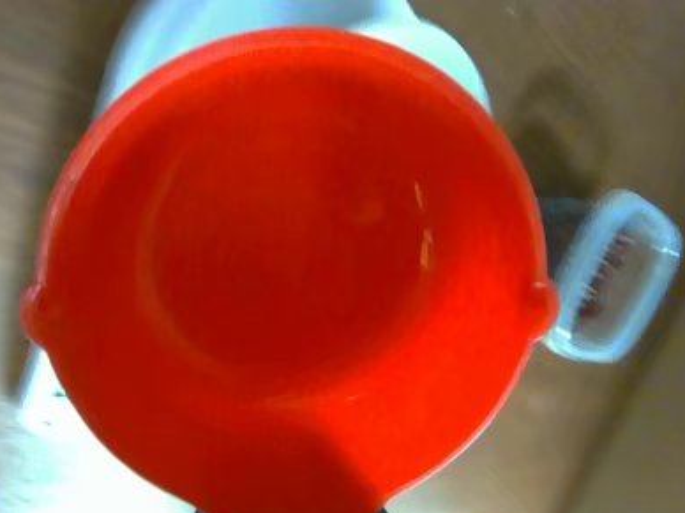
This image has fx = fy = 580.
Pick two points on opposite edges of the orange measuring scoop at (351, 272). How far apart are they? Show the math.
Real size ≈ 6.2 cm
Edge pixels: (109, 451), (514, 153)
Size in pixels = √((514 − 109)² + (451 − 153)²) = 503 px
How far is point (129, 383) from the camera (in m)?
0.08
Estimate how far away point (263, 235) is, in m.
0.08
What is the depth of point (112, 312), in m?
0.08
